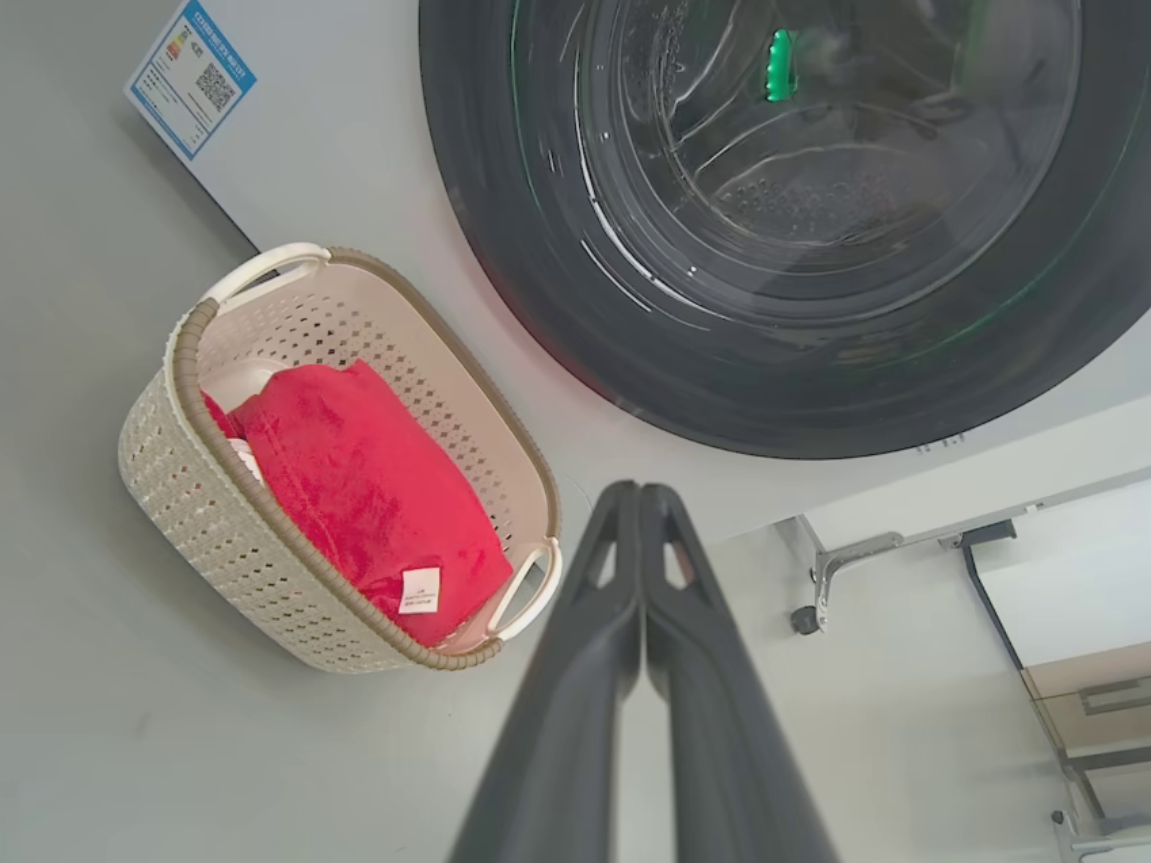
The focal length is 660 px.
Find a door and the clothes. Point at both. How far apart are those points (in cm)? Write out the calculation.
Door: at (858, 168), depth ≈ 45.1 cm
Clothes: at (355, 485), depth ≈ 40.4 cm
Gap across the image ≈ 38.9 cm
Depth gap = 45.1 - 40.4 = 4.7 cm
Total distance = √(gap across the image² + depth gap²) = √(38.9² + 4.7²) = 39.2 cm
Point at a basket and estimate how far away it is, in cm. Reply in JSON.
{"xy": [206, 506], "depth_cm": 35.3}
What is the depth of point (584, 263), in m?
0.465
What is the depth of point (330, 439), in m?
0.407
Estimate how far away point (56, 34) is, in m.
0.452
